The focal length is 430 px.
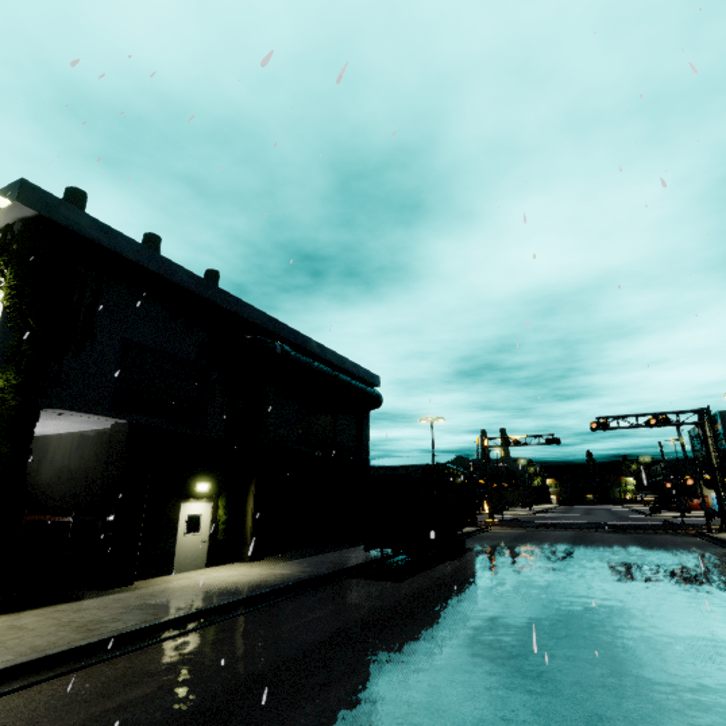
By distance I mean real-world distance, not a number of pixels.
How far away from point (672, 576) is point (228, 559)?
16.8 metres

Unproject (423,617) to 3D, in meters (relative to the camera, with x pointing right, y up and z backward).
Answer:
(1.50, -6.25, -10.39)

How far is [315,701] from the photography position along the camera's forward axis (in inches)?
245

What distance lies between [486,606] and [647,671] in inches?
188

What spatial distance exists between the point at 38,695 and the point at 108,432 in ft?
32.5

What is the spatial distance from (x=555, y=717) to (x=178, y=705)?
5.23 metres

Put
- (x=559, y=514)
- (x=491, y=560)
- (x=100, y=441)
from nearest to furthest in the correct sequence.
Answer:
(x=100, y=441) < (x=491, y=560) < (x=559, y=514)

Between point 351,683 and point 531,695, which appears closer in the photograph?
point 531,695

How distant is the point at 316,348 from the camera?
2336 cm

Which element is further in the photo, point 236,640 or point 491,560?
point 491,560

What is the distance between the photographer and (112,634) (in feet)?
28.0

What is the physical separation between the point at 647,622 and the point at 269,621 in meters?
8.84

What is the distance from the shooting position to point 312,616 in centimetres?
1070

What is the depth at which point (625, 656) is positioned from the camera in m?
7.62

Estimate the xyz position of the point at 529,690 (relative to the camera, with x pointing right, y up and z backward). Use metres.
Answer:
(2.55, -5.00, -6.37)

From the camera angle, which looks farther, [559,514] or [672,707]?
[559,514]

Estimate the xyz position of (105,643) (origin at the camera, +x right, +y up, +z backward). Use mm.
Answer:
(-4879, -5369, -8366)

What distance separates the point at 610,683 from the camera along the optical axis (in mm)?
6533

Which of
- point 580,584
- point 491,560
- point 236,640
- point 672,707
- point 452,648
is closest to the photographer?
point 672,707

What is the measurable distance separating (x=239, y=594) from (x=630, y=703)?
9.58 m

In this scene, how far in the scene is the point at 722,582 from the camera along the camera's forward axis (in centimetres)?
1390

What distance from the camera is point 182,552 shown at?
51.8 ft

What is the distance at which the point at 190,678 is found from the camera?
7.13 metres
